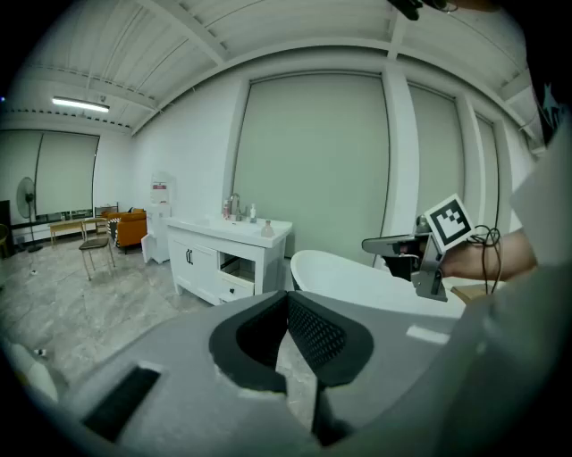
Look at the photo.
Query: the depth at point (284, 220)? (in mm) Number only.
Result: 1331
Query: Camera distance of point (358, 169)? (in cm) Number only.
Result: 108.5
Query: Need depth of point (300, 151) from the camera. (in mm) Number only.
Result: 1209
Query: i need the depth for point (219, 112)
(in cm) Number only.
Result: 123.1
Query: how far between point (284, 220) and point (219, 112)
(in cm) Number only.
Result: 155.1
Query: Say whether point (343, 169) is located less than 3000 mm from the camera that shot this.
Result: yes
